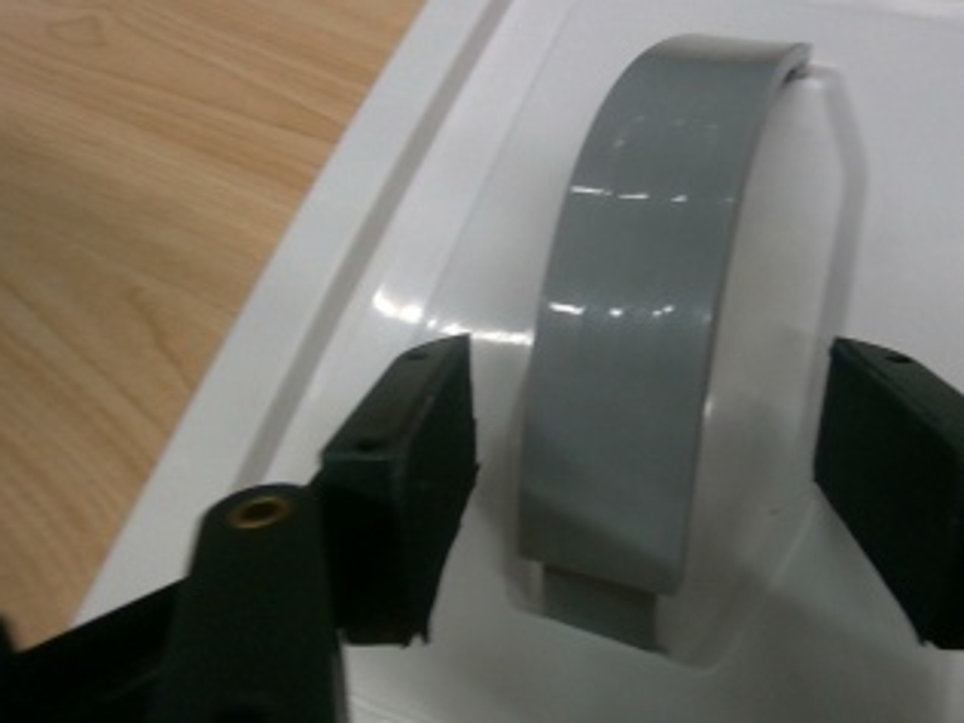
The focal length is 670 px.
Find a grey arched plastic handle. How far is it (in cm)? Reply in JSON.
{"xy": [633, 282], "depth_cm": 8.7}
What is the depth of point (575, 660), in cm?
10.4
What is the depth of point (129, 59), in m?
0.180
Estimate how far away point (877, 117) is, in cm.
14.2
